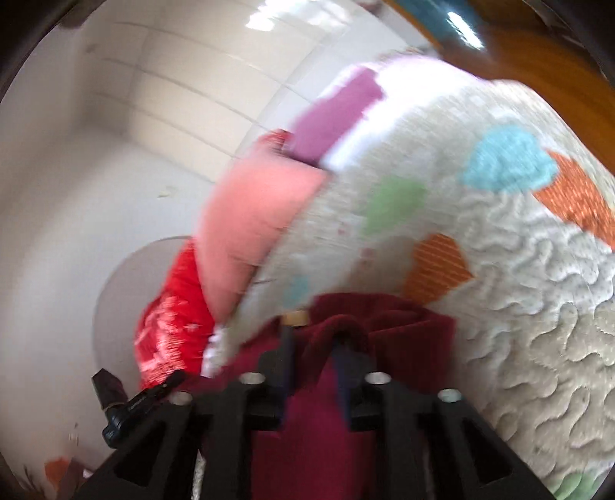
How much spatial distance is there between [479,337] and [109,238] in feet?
6.838

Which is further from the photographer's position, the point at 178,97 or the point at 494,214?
the point at 178,97

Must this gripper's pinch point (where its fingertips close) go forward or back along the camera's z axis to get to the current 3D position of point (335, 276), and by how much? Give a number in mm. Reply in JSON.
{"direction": "forward", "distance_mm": 145}

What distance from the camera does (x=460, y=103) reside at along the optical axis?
0.189 meters

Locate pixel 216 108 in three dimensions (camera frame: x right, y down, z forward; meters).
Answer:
(-0.760, -1.345, 1.499)

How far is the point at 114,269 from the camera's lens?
1315 mm

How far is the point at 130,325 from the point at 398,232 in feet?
5.810

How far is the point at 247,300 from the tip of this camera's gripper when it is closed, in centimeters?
38.5

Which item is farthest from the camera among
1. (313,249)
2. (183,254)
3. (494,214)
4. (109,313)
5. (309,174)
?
(109,313)

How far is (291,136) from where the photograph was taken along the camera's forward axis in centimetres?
67.4

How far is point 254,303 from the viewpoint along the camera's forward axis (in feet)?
1.485

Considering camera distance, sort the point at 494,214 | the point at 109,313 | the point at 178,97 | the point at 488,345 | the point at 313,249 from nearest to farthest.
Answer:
the point at 488,345, the point at 494,214, the point at 313,249, the point at 109,313, the point at 178,97

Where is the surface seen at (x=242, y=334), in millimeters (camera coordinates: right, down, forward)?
(-134, 123, 453)

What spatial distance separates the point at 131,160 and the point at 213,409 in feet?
8.476

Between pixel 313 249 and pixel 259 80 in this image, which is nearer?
pixel 313 249

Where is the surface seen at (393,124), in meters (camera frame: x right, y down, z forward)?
(0.129, -0.228, 0.299)

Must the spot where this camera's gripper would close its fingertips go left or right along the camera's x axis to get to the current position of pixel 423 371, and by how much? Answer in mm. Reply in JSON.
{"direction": "right", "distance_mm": 62}

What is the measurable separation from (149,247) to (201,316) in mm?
1321

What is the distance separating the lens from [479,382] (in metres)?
0.101

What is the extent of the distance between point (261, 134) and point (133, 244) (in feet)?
4.488

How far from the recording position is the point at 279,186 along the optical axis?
40.7 cm

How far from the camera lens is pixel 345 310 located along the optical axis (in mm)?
208

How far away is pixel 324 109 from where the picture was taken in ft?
1.801

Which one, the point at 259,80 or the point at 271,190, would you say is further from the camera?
the point at 259,80

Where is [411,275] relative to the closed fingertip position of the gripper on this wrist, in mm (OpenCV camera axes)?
(81, -34, 50)

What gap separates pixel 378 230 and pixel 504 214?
5.21 inches

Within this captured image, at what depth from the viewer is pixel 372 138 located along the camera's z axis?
33.8cm
